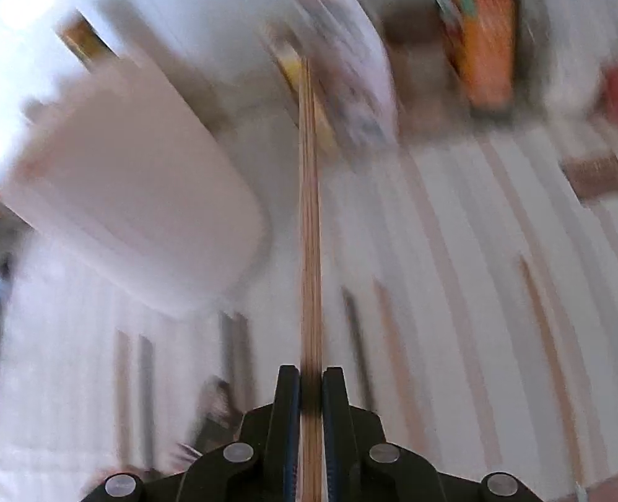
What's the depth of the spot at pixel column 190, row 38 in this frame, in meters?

Somewhere near 0.394 meters.

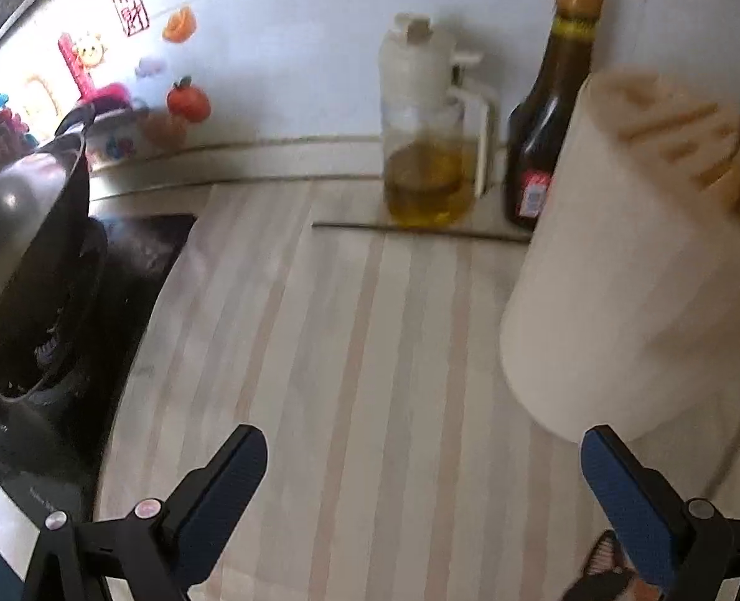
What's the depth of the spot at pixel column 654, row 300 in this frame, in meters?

Somewhere near 0.103 meters.

